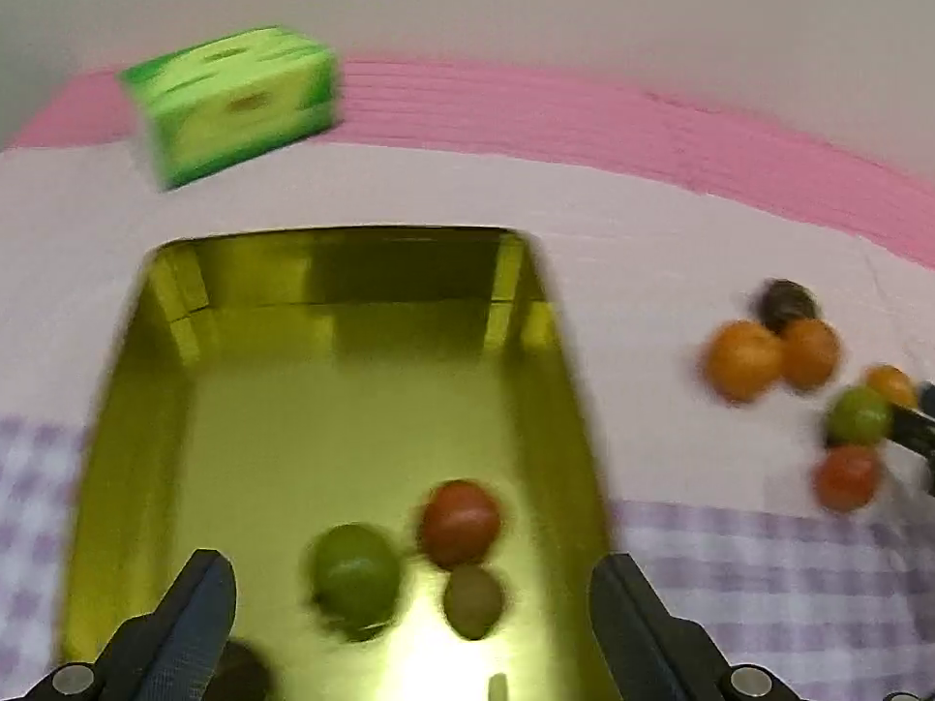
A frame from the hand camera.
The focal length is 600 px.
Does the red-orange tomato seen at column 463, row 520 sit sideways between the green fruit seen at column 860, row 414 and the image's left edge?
yes
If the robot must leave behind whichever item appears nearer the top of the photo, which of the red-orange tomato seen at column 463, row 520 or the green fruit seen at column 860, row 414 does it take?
the red-orange tomato
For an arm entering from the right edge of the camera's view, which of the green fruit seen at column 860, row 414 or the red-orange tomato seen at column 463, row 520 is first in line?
the green fruit
